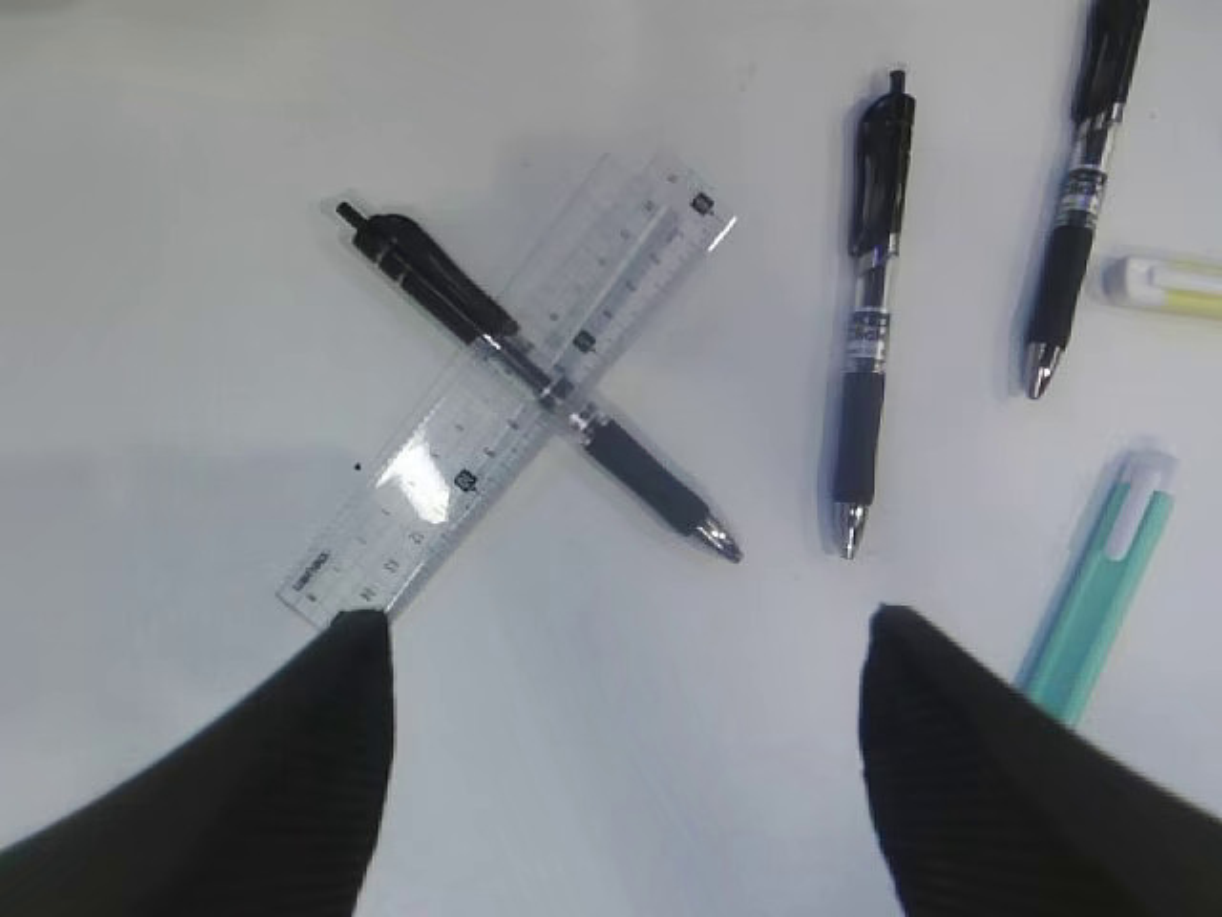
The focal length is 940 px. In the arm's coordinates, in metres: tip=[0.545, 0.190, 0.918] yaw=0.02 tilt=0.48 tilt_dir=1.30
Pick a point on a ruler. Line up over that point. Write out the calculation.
Ruler: pixel (631, 234)
Spot straight below the gripper: (546, 586)
Gap right in the image ≈ 0.022 m
Gap up in the image ≈ 0.101 m
Image right, in the arm's axes = (cos(yaw), sin(yaw)) = (cos(0.02), sin(0.02)) = (1.000, 0.020)
Image up, in the arm's axes = (-sin(yaw), cos(yaw)) = (-0.020, 1.000)
Move = gap right × image right + gap up × image up = 0.022 × (1.000, 0.020) + 0.101 × (-0.020, 1.000) = (0.020, 0.101) m
Goal = tip + move = (0.545, 0.190) + (0.020, 0.101) = (0.565, 0.291) m
Distance to move = √(0.020² + 0.101²) = 0.103 m
Lined up before the move (within 0.02 m)? 0.103 ≥ 0.02, so no
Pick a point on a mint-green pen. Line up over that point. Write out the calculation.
Mint-green pen: pixel (1058, 679)
Spot straight below the gripper: (546, 586)
Gap right in the image ≈ 0.149 m
Gap up in the image ≈ -0.025 m
Image right, in the arm's axes = (cos(yaw), sin(yaw)) = (cos(0.02), sin(0.02)) = (1.000, 0.020)
Image up, in the arm's axes = (-sin(yaw), cos(yaw)) = (-0.020, 1.000)
Move = gap right × image right + gap up × image up = 0.149 × (1.000, 0.020) + (-0.025) × (-0.020, 1.000) = (0.149, -0.022) m
Goal = tip + move = (0.545, 0.190) + (0.149, -0.022) = (0.694, 0.168) m
Distance to move = √(0.149² + (-0.022)²) = 0.151 m
Lined up before the move (within 0.02 m)? 0.151 ≥ 0.02, so no
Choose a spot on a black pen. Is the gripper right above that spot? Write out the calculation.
Black pen: pixel (884, 132)
Spot straight below the gripper: (546, 586)
Gap right in the image ≈ 0.098 m
Gap up in the image ≈ 0.134 m
Image right, in the arm's axes = (cos(yaw), sin(yaw)) = (cos(0.02), sin(0.02)) = (1.000, 0.020)
Image up, in the arm's axes = (-sin(yaw), cos(yaw)) = (-0.020, 1.000)
Move = gap right × image right + gap up × image up = 0.098 × (1.000, 0.020) + 0.134 × (-0.020, 1.000) = (0.095, 0.136) m
Goal = tip + move = (0.545, 0.190) + (0.095, 0.136) = (0.640, 0.326) m
Distance to move = √(0.095² + 0.136²) = 0.166 m
Lined up (within 0.02 m)? 0.166 ≥ 0.02, so no
